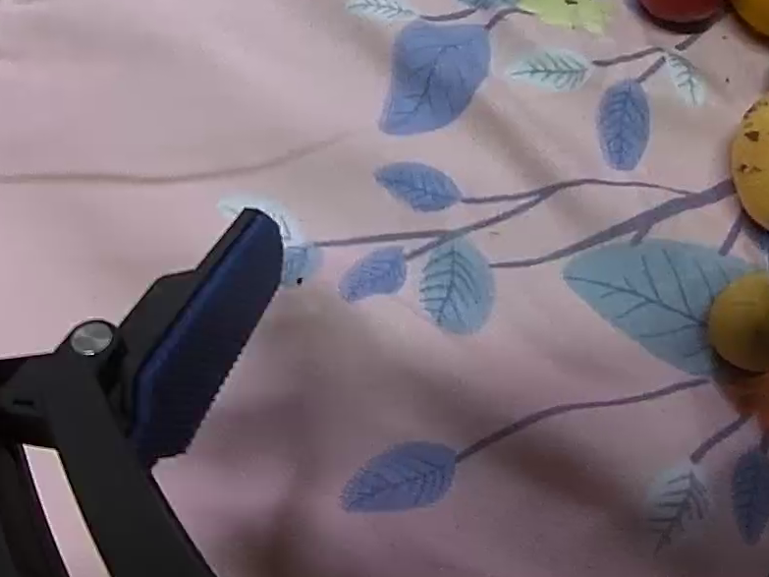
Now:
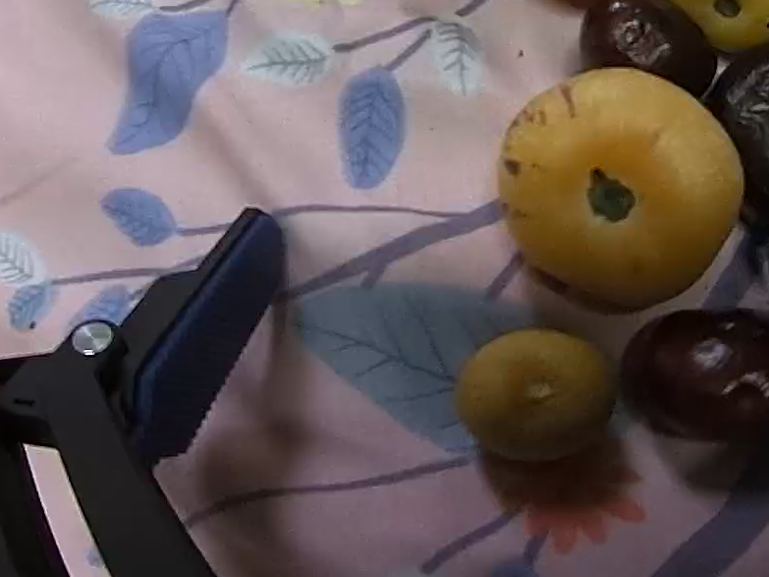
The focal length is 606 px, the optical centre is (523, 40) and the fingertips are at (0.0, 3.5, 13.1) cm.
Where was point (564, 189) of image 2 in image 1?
out of view
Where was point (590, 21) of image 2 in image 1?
out of view
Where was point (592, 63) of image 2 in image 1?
out of view
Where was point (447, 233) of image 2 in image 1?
[690, 205]
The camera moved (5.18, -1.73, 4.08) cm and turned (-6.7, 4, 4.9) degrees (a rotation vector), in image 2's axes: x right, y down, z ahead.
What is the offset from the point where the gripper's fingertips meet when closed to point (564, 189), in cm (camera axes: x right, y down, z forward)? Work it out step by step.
Same point in image 1: out of view, so can't triangulate
Depth by eye: about 10.1 cm
Right of the camera = (x - centre x) * depth / focal length = (564 - 523) * 10.1 / 606 = 0.7 cm
Down from the camera = (y - centre y) * depth / focal length = (189 - 40) * 10.1 / 606 = 2.5 cm
From the fingertips = (right, down, depth) - fingertips = (0.7, 2.5, 10.1) - (0.0, 3.5, 13.1) = (0.7, -1.0, -3.0) cm
If I closed now, would that point be between the fingertips? maybe
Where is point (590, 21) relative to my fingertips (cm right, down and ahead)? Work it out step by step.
Same point in image 1: out of view, so can't triangulate
Depth by eye: about 13.2 cm
Right of the camera = (x - centre x) * depth / focal length = (590 - 523) * 13.2 / 606 = 1.5 cm
Down from the camera = (y - centre y) * depth / focal length = (21 - 40) * 13.2 / 606 = -0.4 cm
From the fingertips = (right, down, depth) - fingertips = (1.5, -0.4, 13.2) - (0.0, 3.5, 13.1) = (1.5, -3.9, 0.1) cm
If I closed now, would that point be between the fingertips? no
